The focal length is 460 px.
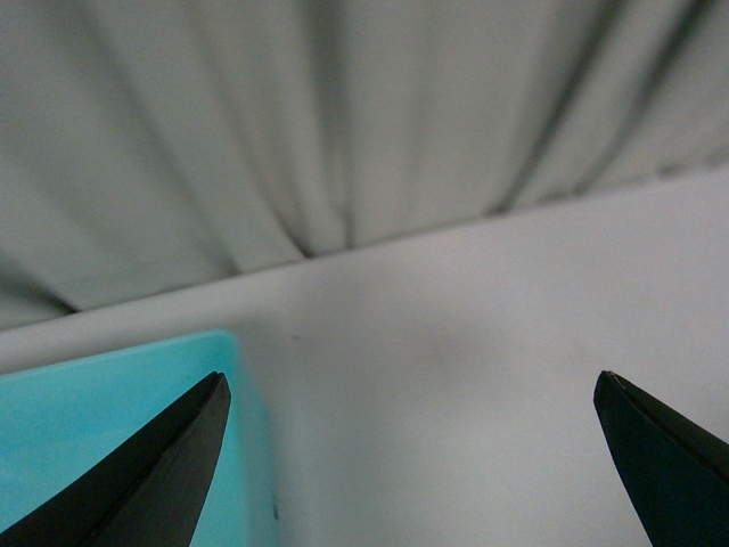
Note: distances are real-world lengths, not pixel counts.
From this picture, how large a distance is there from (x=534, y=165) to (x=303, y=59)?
230 millimetres

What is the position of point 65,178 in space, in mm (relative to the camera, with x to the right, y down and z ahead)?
(-179, -61, 270)

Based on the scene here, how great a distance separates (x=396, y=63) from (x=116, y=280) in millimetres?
278

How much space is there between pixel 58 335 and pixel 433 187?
0.35m

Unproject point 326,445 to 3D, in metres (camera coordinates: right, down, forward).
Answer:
(-0.028, 0.120, 0.332)

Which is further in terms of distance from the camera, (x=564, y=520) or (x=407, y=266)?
(x=407, y=266)

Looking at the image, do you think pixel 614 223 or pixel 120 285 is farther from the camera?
pixel 614 223

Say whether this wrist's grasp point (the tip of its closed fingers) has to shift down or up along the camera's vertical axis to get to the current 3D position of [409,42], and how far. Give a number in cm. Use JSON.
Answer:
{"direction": "up", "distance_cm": 14.9}

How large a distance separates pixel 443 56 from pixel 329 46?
6.4cm

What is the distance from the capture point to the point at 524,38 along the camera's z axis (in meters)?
0.26

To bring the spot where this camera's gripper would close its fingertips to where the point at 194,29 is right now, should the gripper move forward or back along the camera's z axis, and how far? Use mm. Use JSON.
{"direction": "forward", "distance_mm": 108}

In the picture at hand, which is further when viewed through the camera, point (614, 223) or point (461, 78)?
point (614, 223)

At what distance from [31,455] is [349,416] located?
0.24 m

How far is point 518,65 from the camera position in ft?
0.91

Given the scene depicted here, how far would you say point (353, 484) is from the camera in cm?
31.6

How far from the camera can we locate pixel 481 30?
24.7cm

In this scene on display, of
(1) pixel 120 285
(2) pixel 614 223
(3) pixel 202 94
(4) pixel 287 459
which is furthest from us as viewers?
(2) pixel 614 223

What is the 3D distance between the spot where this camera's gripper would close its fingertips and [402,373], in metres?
0.27

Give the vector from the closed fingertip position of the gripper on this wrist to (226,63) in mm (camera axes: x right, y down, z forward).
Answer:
(-80, -133, 131)

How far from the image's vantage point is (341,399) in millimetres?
350

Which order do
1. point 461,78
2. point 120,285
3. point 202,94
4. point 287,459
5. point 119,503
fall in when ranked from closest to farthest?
1. point 119,503
2. point 202,94
3. point 461,78
4. point 287,459
5. point 120,285

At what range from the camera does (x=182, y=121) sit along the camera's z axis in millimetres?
248

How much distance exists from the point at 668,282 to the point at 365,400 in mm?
284

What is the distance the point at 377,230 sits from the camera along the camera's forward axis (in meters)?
0.41

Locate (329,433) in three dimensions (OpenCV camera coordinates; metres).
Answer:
(-0.025, 0.114, 0.336)

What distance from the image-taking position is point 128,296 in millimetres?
393

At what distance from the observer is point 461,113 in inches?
11.76
